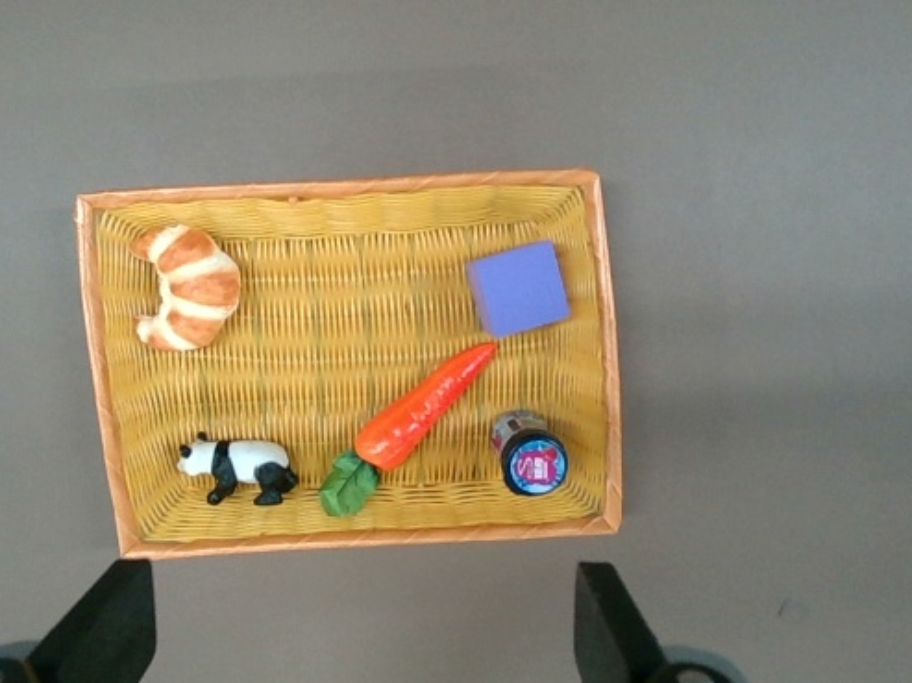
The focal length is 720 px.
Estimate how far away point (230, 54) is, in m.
0.584
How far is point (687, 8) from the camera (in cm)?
59.1
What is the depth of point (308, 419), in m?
0.609
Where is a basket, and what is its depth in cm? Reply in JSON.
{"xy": [356, 306], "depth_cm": 60.1}
